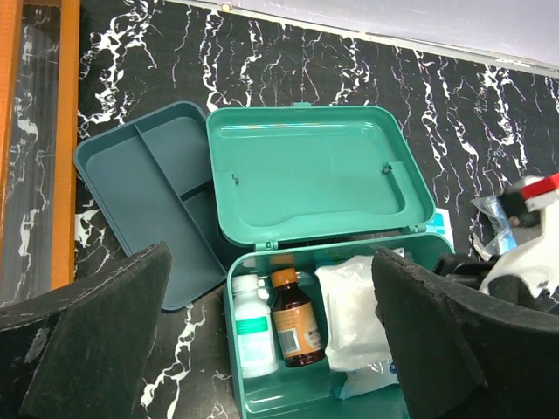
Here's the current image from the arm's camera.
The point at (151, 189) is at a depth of 40.1 centimetres.
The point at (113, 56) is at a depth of 44.9 centimetres.
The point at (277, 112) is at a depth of 37.3 centimetres.
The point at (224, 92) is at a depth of 46.6 centimetres.
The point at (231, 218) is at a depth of 30.7 centimetres.
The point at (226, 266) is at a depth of 39.0 centimetres.
